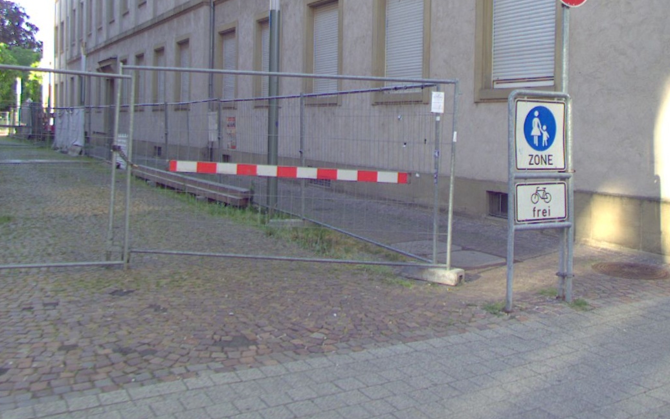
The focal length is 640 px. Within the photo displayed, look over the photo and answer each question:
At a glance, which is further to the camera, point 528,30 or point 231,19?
point 231,19

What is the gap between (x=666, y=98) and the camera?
7.38m

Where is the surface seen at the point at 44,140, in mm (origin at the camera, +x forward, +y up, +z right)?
(35133, 3685, -16238)

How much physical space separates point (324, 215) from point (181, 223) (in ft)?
8.53

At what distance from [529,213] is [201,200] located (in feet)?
26.5

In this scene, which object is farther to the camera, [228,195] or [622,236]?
[228,195]

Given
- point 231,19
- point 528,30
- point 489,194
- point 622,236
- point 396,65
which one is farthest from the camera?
point 231,19

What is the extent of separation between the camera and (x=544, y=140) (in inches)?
219

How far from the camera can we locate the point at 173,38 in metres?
21.7

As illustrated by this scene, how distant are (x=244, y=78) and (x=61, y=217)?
8.96 metres

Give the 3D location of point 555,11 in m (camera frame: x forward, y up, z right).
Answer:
(8.75, 2.64, 3.05)

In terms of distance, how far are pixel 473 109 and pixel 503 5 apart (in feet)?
5.18

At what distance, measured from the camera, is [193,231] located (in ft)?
28.2

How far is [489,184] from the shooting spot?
32.2ft

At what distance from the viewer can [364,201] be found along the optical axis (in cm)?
1212

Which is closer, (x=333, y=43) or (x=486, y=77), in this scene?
(x=486, y=77)

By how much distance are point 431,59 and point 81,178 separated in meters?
8.91

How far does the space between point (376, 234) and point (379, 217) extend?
1.64 meters

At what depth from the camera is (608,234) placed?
8.15m

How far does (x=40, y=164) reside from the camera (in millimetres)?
18987

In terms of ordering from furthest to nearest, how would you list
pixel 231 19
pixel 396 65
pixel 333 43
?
pixel 231 19, pixel 333 43, pixel 396 65

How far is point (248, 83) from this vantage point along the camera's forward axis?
677 inches

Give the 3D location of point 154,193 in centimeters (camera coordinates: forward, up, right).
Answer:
(1272, 31, -360)
